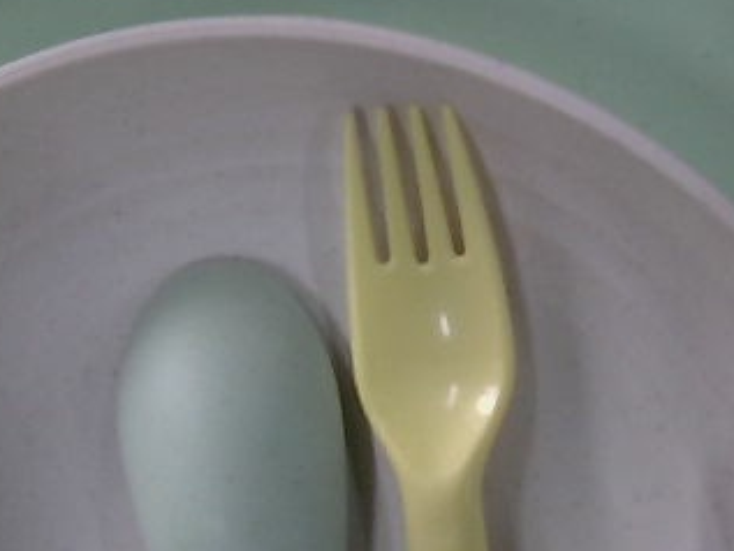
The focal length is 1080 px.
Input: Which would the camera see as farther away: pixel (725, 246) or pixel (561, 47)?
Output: pixel (561, 47)
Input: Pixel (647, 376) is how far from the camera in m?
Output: 0.167m
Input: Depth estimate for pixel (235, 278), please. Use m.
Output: 0.175m
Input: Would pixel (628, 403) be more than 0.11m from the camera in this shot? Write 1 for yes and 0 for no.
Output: 1
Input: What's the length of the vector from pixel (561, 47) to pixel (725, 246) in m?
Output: 0.046m
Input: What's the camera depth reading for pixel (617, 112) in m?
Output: 0.173m
